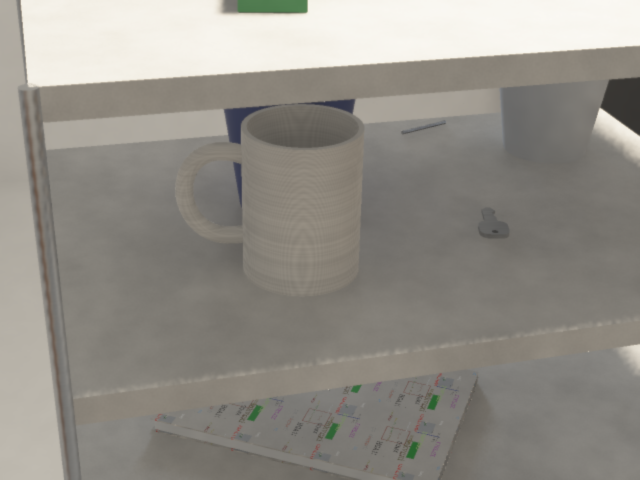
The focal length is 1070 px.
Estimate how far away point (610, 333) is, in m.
0.57
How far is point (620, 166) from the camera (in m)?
0.75
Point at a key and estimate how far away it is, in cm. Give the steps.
Pixel: (492, 226)
Opposite edges: (479, 223), (504, 223)
Apparent size = 504 − 479 = 25 px
Real size ≈ 1.5 cm
Depth = focal length × real size ÷ apparent size = 1070 × 1.5 ÷ 25 = 64.2 cm
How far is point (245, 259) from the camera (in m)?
0.60
